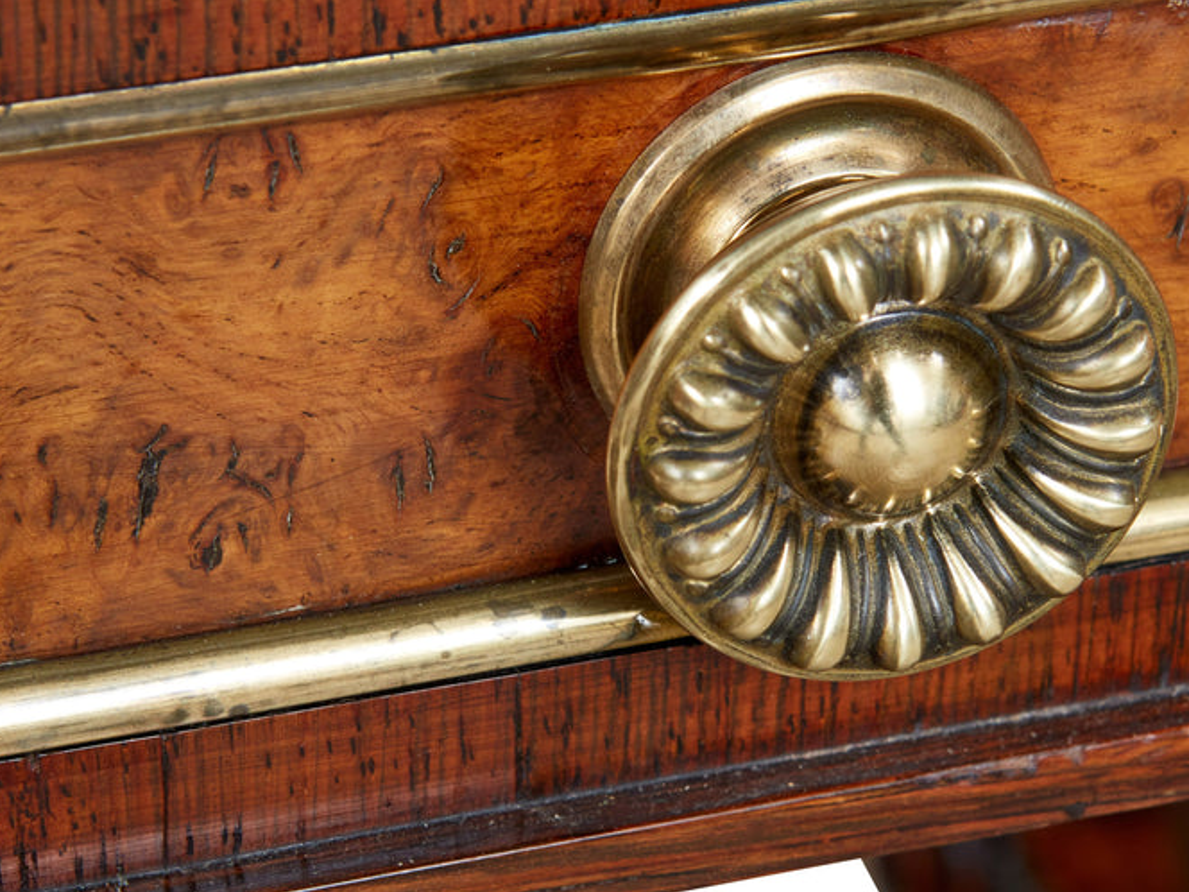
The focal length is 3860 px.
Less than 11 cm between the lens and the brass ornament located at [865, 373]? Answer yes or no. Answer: No
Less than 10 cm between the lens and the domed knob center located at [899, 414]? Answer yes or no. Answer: No
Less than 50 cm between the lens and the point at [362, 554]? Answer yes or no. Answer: Yes
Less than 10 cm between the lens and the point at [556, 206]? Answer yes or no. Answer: No
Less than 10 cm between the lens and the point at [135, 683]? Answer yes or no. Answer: No
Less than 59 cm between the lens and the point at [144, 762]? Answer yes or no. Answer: Yes
